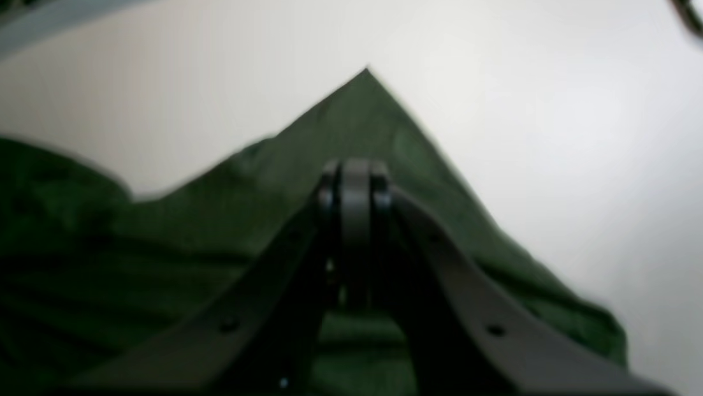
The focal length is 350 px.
<question>Estimate the distance from the camera to point <135, 181>. I need it in millimetres.</question>
<answer>324 mm</answer>
<question>what depth is point <153, 74> at
I need it in millimetres.</question>
<answer>354 mm</answer>
<question>Tell me how far it is between point <153, 74> and point <135, 181>. I need it in millimetres.</question>
<answer>111 mm</answer>
<question>Which one's further back, point <164, 9> or point <582, 38>?</question>
<answer>point <164, 9></answer>
